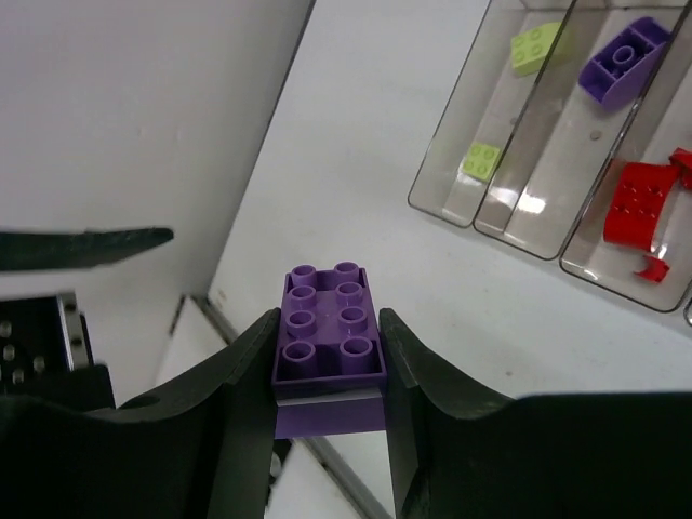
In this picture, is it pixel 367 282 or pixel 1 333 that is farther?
pixel 1 333

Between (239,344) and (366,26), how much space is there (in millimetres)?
590

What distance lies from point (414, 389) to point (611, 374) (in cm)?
32.7

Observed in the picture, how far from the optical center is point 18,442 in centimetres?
3.3

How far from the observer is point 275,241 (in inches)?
26.14

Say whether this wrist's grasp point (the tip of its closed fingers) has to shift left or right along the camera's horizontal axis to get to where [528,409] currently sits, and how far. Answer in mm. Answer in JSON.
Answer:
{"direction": "right", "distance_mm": 20}

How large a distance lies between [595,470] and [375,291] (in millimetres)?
481

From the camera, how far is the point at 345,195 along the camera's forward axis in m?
0.568

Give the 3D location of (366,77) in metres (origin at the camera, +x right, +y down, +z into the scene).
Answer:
(0.024, -0.248, 0.570)

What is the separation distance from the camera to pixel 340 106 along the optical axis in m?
0.599

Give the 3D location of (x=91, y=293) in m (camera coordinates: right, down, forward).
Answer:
(-0.440, 0.053, 0.725)

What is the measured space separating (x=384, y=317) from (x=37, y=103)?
0.661 meters

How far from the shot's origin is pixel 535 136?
1.308 ft

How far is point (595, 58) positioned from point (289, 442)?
546mm

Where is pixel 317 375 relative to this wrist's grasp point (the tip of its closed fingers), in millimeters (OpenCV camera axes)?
(-4, 13, -27)

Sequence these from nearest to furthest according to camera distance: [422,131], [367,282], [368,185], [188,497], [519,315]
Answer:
[188,497]
[367,282]
[519,315]
[422,131]
[368,185]

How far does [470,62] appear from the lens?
1.507ft

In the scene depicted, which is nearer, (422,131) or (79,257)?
(79,257)

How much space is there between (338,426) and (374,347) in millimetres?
27

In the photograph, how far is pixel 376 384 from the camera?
115mm

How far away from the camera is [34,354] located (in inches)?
8.94

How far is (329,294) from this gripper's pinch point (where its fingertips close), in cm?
0.8

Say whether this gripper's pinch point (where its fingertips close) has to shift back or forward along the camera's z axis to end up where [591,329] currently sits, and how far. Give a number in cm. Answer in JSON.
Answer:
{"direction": "forward", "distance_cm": 19.7}

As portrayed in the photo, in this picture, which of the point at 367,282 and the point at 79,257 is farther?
the point at 79,257

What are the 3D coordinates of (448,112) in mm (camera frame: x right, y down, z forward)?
(111, -166, 472)

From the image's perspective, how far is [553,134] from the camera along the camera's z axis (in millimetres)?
388

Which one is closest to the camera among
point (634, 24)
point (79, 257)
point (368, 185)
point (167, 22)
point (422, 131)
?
point (79, 257)
